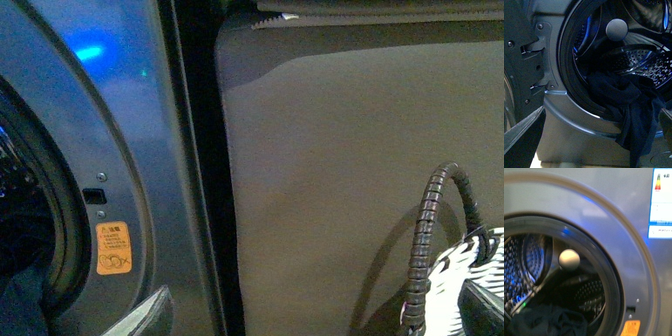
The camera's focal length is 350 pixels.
(1) What distance along the pointing axis separates the jaws from the dark ribbed handle at pixel (427, 236)?
(A) 4.6 centimeters (B) 9.5 centimeters
Solution: (B)
(2) Is the white woven basket at pixel (488, 332) positioned to the left or right of the gripper in this frame?
(A) left (B) right
Solution: (B)
(3) how much left or right till im lined up with the dark ribbed handle at pixel (427, 236)
(A) 7.9 centimeters right (B) 7.9 centimeters left
Solution: (A)
